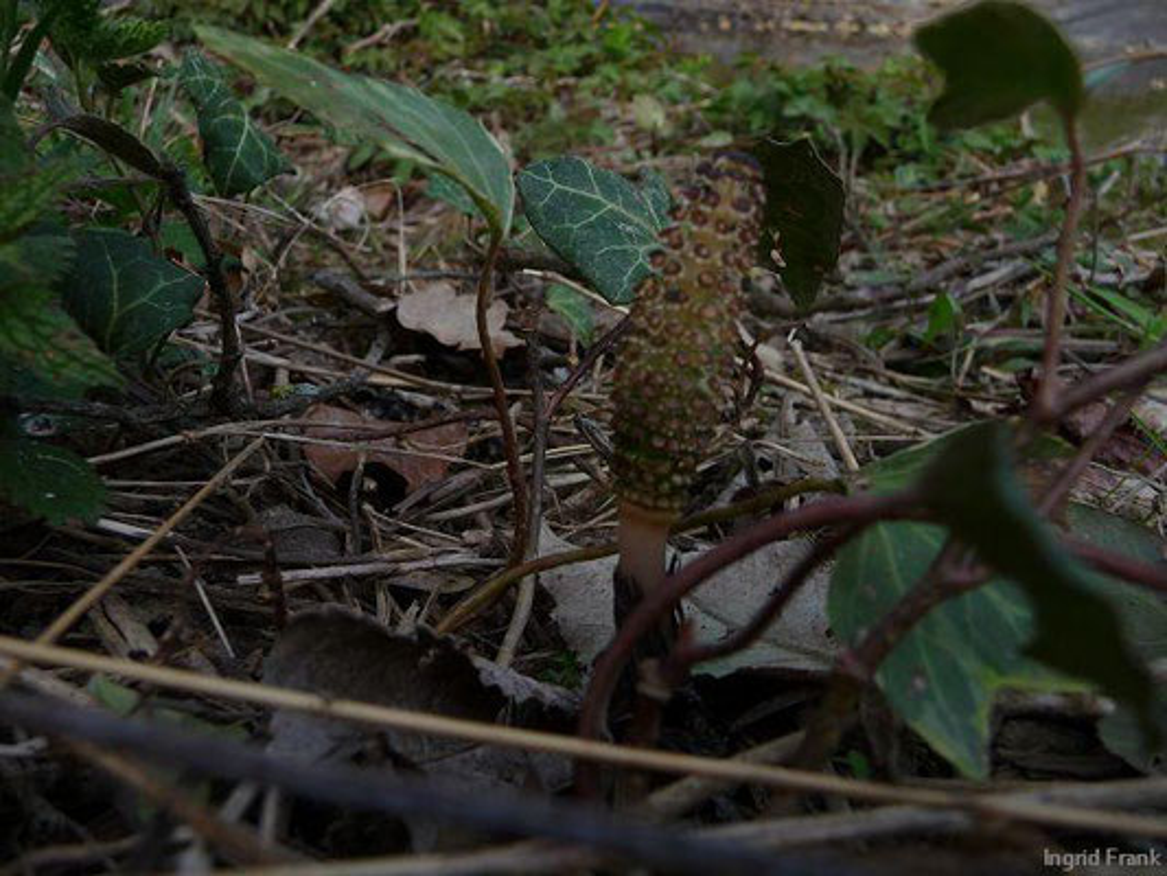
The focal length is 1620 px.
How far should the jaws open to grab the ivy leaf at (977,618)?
Approximately 39 millimeters
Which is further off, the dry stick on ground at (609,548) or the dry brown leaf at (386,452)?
The dry brown leaf
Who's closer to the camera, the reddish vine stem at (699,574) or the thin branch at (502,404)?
The reddish vine stem
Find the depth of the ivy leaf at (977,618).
Approximately 222 millimeters
